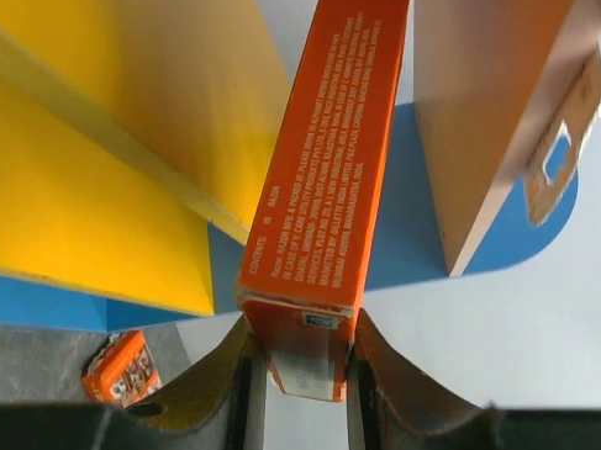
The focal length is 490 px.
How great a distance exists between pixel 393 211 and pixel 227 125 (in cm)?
30.4

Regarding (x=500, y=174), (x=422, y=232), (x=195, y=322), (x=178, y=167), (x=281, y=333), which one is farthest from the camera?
(x=195, y=322)

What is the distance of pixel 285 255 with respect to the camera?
0.312 feet

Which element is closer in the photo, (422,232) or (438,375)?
(422,232)

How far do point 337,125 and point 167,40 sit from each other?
0.109 m

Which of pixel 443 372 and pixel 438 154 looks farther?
pixel 443 372

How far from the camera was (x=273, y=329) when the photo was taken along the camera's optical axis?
0.107m

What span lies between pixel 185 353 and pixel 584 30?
72.8 centimetres

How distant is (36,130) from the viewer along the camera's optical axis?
0.308 meters

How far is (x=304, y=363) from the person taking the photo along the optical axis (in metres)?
0.126

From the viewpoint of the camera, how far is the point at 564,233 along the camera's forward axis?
682mm

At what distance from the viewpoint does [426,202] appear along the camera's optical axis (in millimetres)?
506

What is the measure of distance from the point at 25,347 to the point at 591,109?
47.9cm

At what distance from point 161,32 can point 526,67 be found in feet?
0.417

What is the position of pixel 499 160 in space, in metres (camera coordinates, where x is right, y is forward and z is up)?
(0.084, 0.203, 0.027)

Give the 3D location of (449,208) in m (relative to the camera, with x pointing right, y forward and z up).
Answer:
(0.120, 0.387, 0.013)

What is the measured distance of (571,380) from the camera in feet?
2.506

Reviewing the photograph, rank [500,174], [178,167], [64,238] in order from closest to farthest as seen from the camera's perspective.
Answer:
1. [178,167]
2. [500,174]
3. [64,238]

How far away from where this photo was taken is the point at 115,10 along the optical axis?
0.496 ft

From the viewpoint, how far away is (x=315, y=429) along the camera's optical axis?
85.0 centimetres

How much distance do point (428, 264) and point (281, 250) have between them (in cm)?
41.5

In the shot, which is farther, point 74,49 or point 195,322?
point 195,322

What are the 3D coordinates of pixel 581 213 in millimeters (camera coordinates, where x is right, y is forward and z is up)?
(397, 669, 16)
